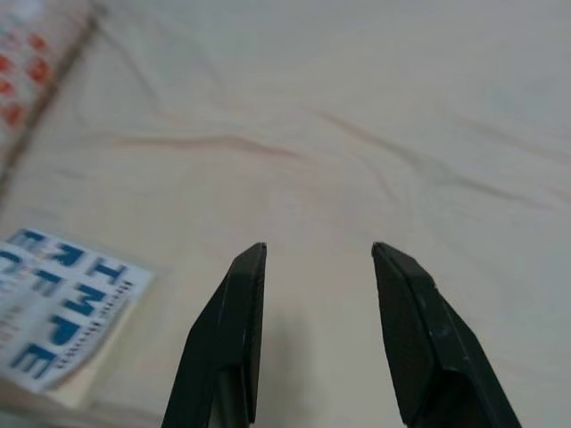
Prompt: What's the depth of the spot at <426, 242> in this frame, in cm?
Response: 38.7 centimeters

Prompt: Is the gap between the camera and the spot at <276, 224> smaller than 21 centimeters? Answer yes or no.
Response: no

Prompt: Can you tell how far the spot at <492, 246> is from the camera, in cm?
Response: 37.6 centimeters

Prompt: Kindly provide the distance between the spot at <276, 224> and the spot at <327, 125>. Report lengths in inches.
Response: 6.5 inches

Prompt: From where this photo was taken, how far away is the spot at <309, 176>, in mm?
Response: 450 millimeters

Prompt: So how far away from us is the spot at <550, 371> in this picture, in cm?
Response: 30.6 centimeters

